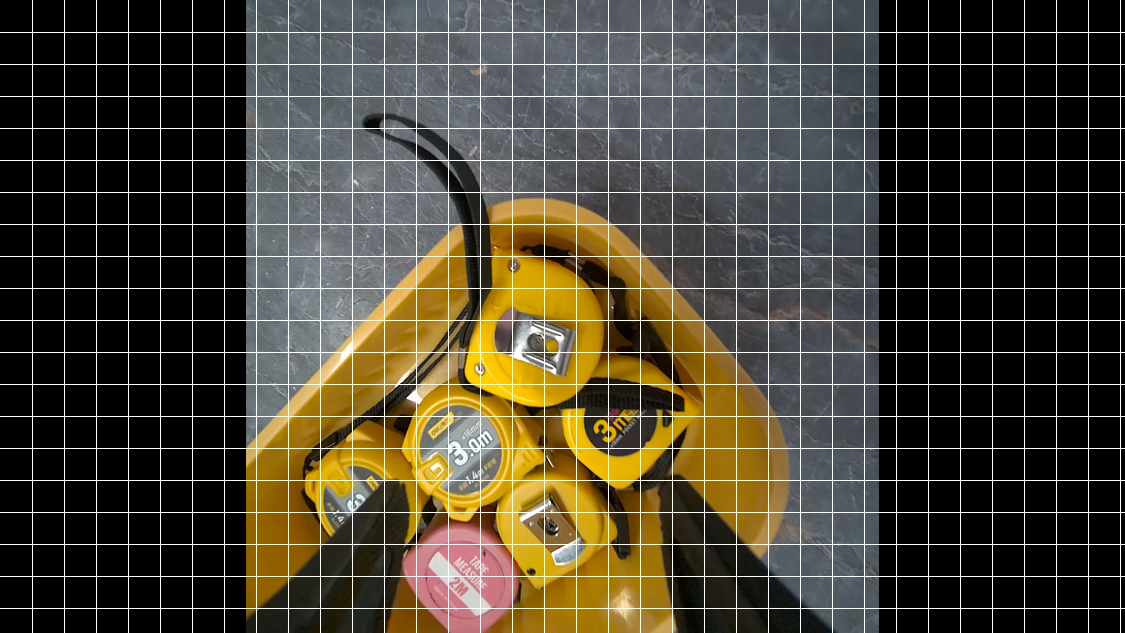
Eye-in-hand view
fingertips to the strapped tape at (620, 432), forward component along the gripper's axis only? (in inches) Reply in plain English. Projected onto the approach axis, the distance from the fingertips to the strapped tape at (620, 432) comes to 2.7 inches.
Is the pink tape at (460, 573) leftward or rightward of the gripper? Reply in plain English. The lateral correction needed for the pink tape at (460, 573) is to the left.
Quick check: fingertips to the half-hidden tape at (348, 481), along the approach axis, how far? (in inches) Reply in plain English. To be level with the half-hidden tape at (348, 481), the gripper must still advance 2.5 inches.
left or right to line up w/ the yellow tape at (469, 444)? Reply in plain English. Compared with the jaws, the yellow tape at (469, 444) is off to the left.
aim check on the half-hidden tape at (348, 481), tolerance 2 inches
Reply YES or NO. NO
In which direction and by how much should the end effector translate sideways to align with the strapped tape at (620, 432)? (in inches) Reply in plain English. The horizontal offset in the image from the tool tip to the strapped tape at (620, 432) is 1.7 inches right.
